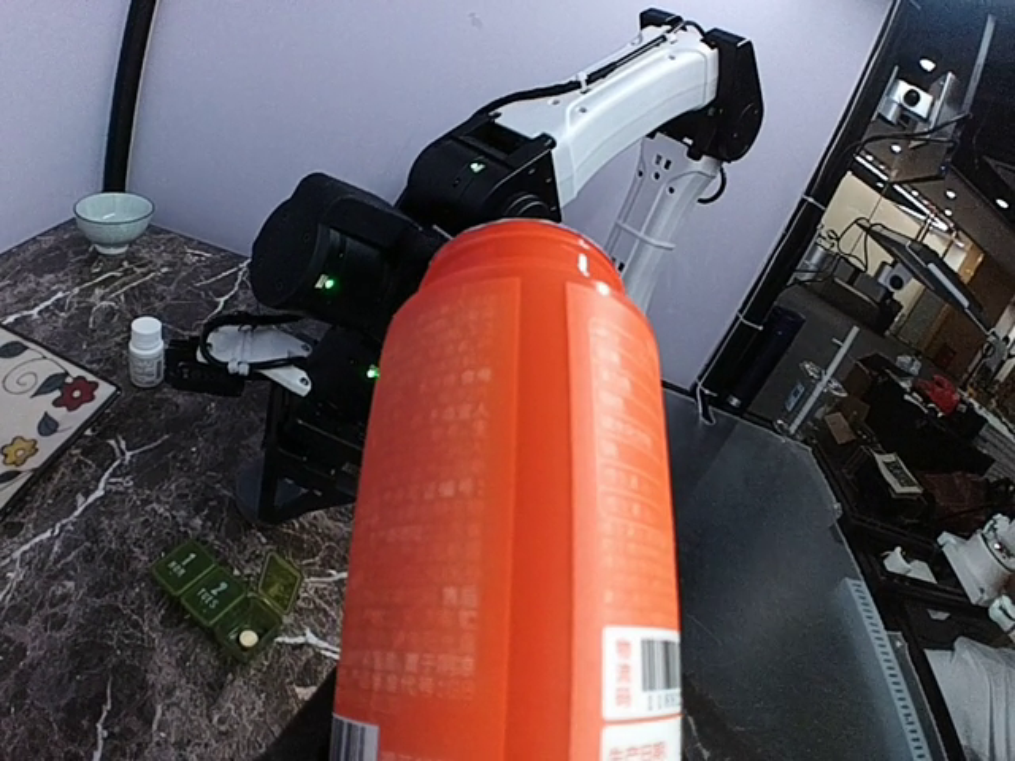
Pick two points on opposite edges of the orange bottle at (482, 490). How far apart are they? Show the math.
Real size ≈ 4.4 cm
Edges: (360, 490), (668, 490)
Size in the image = 668 − 360 = 308 px
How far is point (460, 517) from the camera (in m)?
0.064
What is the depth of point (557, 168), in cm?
29.3
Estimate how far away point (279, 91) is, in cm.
64.8
